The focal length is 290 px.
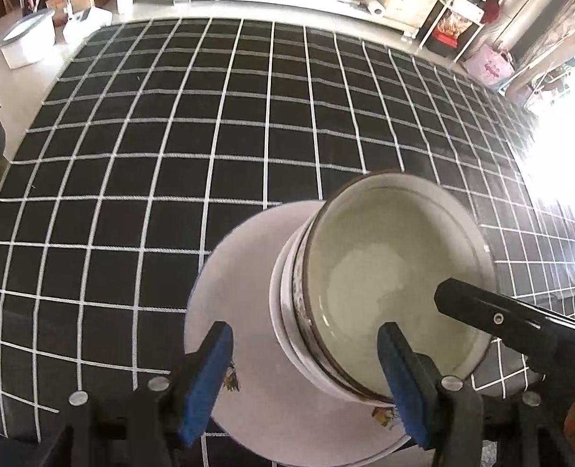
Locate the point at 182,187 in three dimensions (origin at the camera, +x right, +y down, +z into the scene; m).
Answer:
(-0.087, -0.039, 0.228)

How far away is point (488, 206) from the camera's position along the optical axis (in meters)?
0.30

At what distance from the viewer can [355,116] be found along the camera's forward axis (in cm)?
30.6

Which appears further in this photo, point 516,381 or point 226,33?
point 226,33

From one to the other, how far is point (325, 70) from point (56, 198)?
0.34 metres

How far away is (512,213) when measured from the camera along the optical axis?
0.31 m

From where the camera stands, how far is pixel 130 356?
16.7 centimetres

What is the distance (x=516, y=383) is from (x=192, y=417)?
0.33m

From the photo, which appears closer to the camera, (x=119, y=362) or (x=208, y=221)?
(x=119, y=362)

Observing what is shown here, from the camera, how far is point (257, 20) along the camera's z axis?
14.57 inches

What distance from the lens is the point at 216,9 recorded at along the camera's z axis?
114.5 centimetres

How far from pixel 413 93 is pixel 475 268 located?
0.34 meters

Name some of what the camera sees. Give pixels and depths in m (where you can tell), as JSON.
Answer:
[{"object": "black checked table", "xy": [203, 145], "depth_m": 0.249}, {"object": "white tub", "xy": [26, 42]}, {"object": "flowered bowl", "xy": [394, 263]}, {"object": "wide white plate", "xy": [242, 311], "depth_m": 0.179}]

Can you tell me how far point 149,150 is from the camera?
236 millimetres

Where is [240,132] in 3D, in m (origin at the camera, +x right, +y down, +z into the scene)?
(-0.045, -0.096, 0.263)

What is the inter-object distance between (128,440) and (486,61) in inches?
84.81

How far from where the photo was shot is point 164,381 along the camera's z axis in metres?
0.07

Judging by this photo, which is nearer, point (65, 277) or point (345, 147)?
point (65, 277)
